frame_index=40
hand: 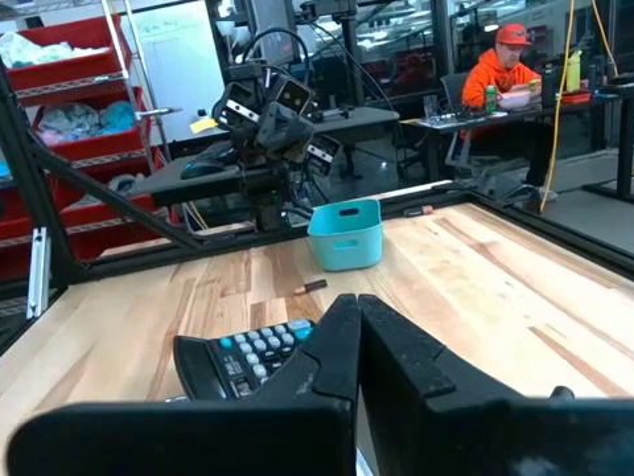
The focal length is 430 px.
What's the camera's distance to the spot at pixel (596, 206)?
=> Somewhere near 9.1 feet.
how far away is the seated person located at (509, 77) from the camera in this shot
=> 7.6 feet, roughly.
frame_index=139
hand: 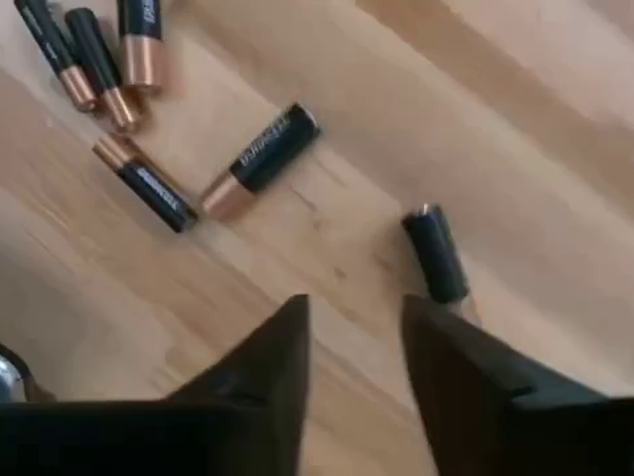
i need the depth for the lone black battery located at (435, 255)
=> Depth: 0.5 feet.
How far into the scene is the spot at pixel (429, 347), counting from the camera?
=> About 0.3 feet from the camera.
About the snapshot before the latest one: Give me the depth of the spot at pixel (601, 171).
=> I'd estimate 10.9 feet.
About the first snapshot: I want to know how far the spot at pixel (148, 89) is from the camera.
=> 7.9 feet, roughly.
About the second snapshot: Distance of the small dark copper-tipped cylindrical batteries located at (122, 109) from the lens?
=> About 0.5 feet.
